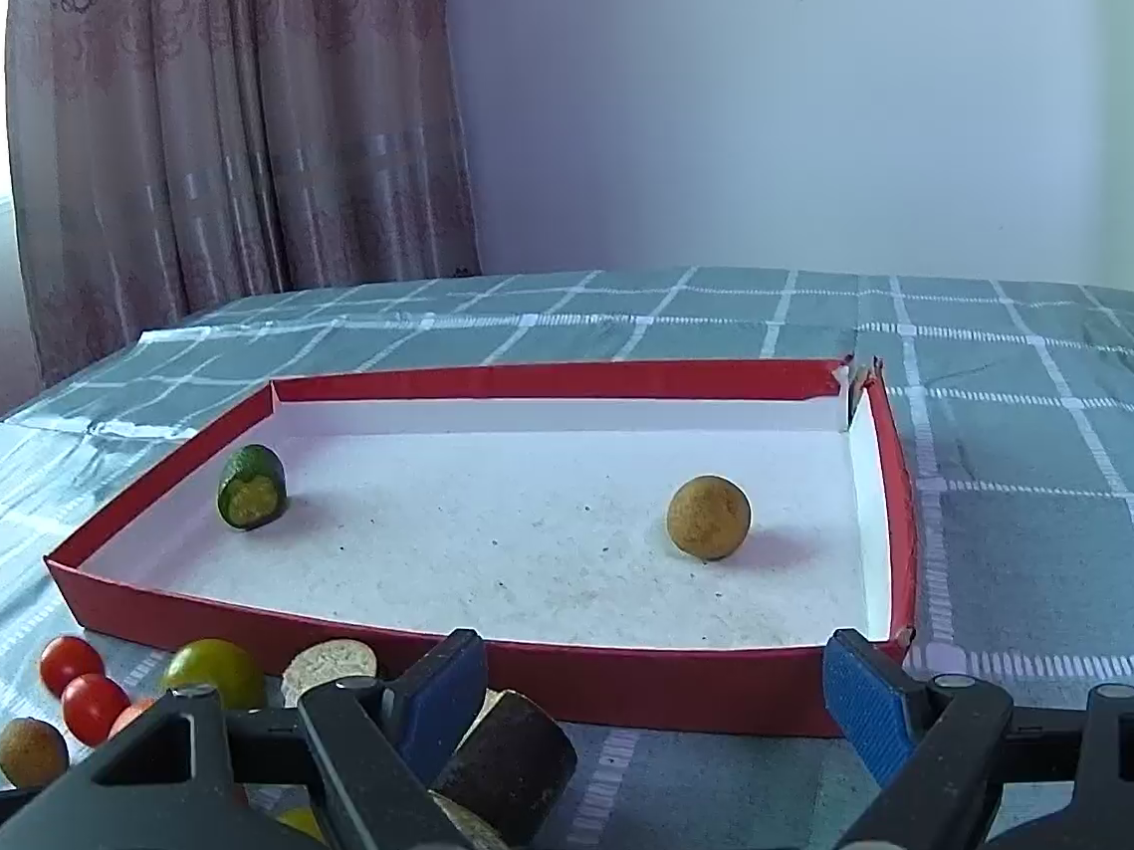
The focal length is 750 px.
1. Looking at the picture, what's the actual width of the small tan round fruit at (711,514)? Reply in plain English.
About 0.029 meters across.
